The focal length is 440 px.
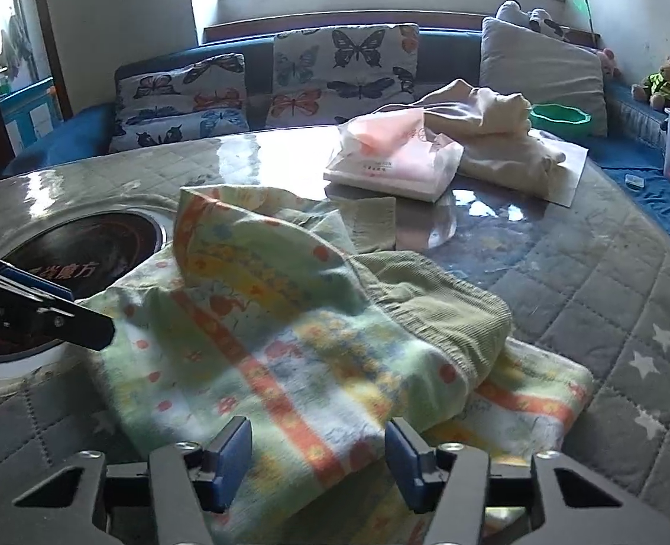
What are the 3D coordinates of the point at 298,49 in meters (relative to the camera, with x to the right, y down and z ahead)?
(-0.146, -0.958, 1.702)

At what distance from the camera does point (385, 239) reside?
351mm

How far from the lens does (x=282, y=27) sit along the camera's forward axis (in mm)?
1978

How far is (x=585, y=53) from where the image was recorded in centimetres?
160.7

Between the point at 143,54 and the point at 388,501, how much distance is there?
7.484 ft

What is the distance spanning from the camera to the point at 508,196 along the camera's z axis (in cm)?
42.1

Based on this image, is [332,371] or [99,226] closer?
[332,371]

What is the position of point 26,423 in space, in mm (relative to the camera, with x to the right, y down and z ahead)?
(-198, 92, 218)

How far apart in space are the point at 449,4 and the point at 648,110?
1376 millimetres

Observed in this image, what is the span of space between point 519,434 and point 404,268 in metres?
0.129

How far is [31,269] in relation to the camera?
1.240 ft

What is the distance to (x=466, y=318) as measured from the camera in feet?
0.780

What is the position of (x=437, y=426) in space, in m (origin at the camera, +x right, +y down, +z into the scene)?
(0.051, 0.075, 0.202)

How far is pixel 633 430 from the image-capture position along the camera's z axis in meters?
0.194

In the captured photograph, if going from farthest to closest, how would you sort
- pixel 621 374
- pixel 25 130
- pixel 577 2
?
pixel 25 130 → pixel 577 2 → pixel 621 374

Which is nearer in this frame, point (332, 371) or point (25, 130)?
point (332, 371)

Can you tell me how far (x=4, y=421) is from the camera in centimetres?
21.8

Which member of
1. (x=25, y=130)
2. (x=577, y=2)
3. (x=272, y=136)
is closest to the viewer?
(x=272, y=136)

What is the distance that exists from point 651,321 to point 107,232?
50.7cm

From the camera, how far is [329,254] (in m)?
0.262

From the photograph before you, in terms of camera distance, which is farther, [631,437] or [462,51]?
[462,51]

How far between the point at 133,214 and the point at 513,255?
384mm

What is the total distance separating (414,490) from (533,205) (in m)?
0.384
